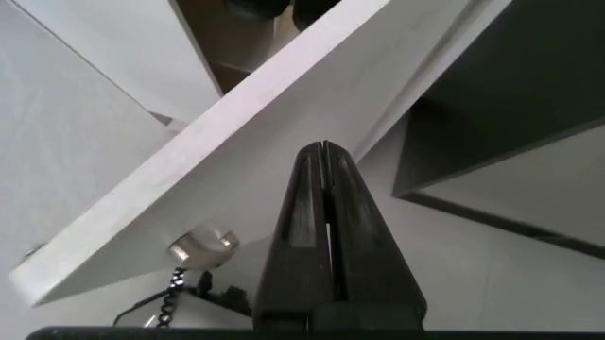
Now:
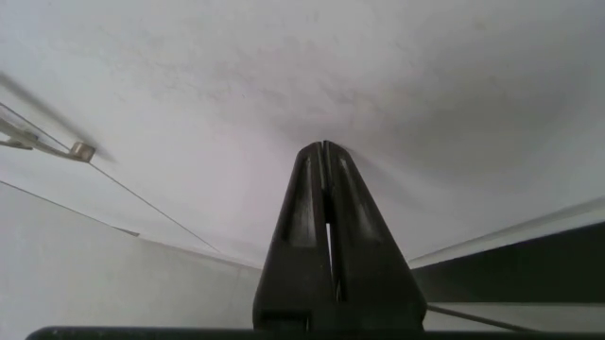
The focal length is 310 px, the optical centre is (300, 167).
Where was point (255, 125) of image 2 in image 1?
out of view
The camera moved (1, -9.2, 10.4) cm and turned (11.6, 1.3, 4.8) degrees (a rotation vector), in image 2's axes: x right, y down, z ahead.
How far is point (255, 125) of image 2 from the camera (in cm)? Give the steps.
In image 1: out of view, so can't triangulate
Depth by eye ≈ 15.9 cm
